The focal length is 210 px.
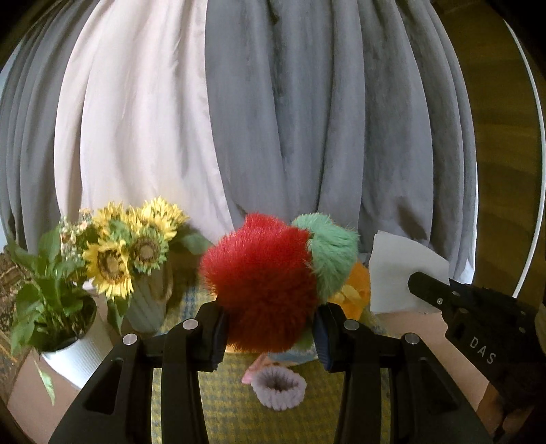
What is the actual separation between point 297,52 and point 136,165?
0.418m

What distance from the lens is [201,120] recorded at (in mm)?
419

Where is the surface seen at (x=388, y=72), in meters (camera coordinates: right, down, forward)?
(0.278, -0.372, 0.324)

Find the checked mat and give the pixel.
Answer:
[307, 420]

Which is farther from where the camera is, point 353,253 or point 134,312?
point 134,312

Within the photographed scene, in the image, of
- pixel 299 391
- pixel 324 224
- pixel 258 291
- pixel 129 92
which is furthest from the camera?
pixel 129 92

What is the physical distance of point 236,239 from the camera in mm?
97

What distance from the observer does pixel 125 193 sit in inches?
14.85

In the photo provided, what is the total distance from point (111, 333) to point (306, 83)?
1.921 feet

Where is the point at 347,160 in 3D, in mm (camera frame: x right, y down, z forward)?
(163, -150, 403)

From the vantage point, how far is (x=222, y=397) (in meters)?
0.245

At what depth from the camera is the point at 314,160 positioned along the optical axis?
433mm

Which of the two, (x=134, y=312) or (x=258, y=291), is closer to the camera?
(x=258, y=291)

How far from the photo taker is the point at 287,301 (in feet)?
0.289

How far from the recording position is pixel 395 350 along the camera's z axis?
0.199 feet

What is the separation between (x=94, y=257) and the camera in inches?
8.68

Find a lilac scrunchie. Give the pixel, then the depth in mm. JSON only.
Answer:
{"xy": [278, 384], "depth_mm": 252}

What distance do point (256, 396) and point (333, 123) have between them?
0.523 metres

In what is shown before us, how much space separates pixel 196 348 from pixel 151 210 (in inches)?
13.43

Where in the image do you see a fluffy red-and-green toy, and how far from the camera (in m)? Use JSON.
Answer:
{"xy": [262, 283], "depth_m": 0.088}
